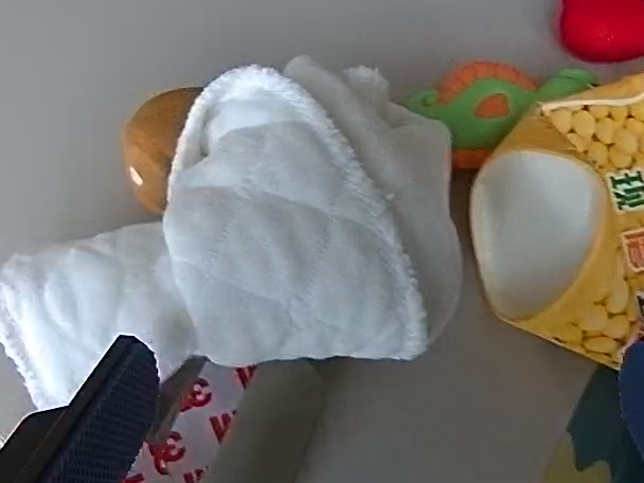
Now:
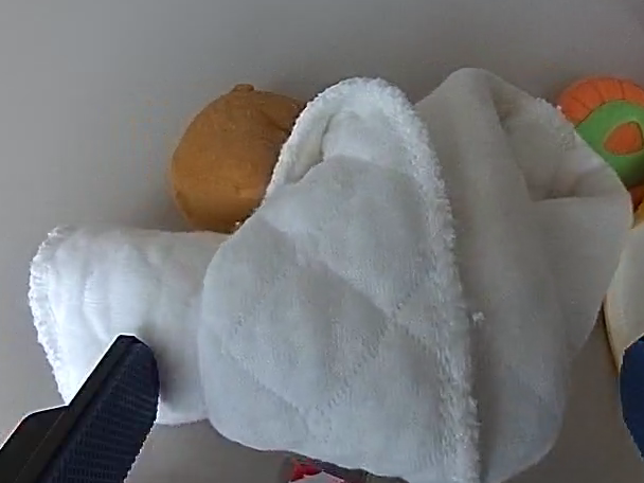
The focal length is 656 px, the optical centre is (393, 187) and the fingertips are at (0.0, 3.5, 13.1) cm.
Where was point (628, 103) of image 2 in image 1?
[498, 80]
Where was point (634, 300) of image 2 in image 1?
[490, 227]
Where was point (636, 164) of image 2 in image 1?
[497, 125]
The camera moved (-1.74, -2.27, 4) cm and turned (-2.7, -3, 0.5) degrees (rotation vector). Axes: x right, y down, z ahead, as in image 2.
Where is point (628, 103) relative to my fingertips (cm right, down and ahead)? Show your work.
In image 1: (498, 80)
Lens distortion: too large to triangulate
Depth by eye ≈ 16.5 cm
Right of the camera ≈ 6.2 cm
Down from the camera ≈ -2.2 cm
From the fingertips = (right, down, depth) - fingertips = (6.2, -2.2, 16.5) - (0.0, 3.5, 13.1) = (6.2, -5.7, 3.4) cm
If I closed now, would that point be between the fingertips? no
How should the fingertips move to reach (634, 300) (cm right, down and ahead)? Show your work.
In image 1: (490, 227)
Lens distortion: too large to triangulate
Depth by eye ≈ 12.5 cm
Right of the camera ≈ 4.9 cm
Down from the camera ≈ 2.3 cm
From the fingertips = (right, down, depth) - fingertips = (4.9, 2.3, 12.5) - (0.0, 3.5, 13.1) = (4.9, -1.2, -0.6) cm
If I closed now, would that point be between the fingertips? maybe
